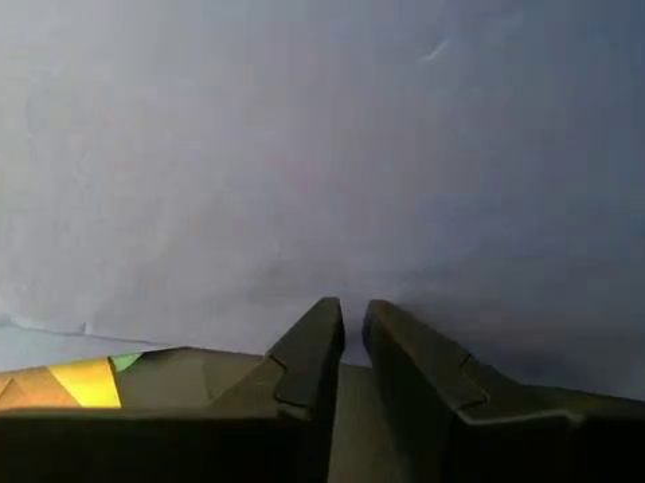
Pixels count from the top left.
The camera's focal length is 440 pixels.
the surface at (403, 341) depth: 3.2 inches
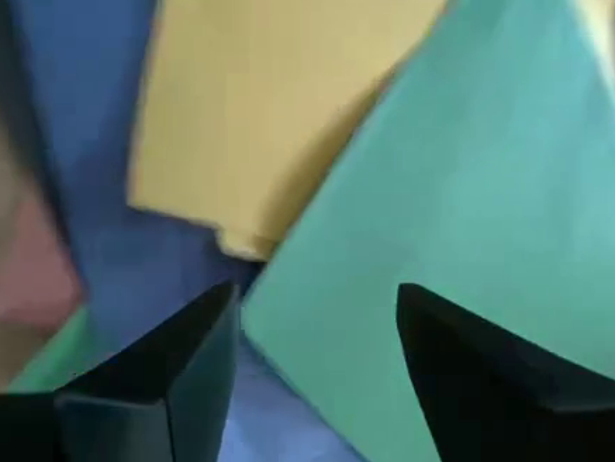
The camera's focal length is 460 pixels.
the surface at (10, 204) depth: 4.0 inches
